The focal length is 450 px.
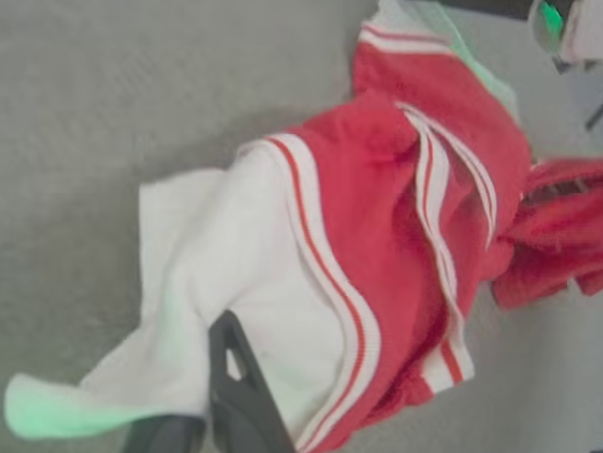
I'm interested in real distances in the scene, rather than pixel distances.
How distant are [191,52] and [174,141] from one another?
0.06 m

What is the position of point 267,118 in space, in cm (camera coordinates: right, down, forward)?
(-2.1, -6.2, 26.4)

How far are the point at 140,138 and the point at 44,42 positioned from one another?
0.203 ft

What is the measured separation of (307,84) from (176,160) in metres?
0.12

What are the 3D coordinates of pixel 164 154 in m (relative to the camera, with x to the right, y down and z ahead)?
(-0.066, -0.035, 0.211)

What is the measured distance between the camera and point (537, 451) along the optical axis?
34.6 cm

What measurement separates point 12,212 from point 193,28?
153 mm

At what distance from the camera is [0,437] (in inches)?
5.15

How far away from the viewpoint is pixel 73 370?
152 mm

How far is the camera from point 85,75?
20.0 cm

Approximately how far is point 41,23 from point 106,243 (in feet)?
0.37

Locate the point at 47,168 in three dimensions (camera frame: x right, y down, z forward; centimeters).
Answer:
(-10.5, -2.5, 17.2)

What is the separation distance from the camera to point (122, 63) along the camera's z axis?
0.22 m

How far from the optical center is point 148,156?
0.672 ft

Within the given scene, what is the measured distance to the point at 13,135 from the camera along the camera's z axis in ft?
0.55

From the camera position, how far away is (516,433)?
33.1 centimetres

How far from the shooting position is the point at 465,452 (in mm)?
292
